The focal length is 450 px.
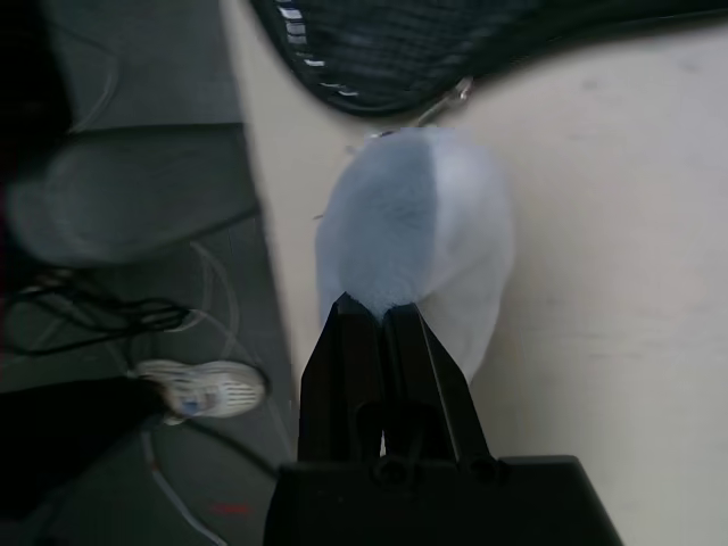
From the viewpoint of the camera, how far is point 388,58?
0.634 ft

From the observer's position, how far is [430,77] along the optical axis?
19.0 centimetres

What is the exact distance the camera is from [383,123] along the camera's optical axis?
0.711ft

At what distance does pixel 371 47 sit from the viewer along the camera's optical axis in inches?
7.62

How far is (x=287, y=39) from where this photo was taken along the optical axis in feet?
0.655

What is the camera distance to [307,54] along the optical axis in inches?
7.93

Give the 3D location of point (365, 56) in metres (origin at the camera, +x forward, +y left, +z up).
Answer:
(0.195, -0.004, 0.095)

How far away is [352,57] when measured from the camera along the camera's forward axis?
197mm

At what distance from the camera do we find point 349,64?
19.8cm

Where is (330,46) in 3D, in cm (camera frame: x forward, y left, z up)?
(19.8, 1.2, 10.1)

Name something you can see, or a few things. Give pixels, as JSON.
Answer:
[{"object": "whitish pouch", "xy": [414, 245]}]
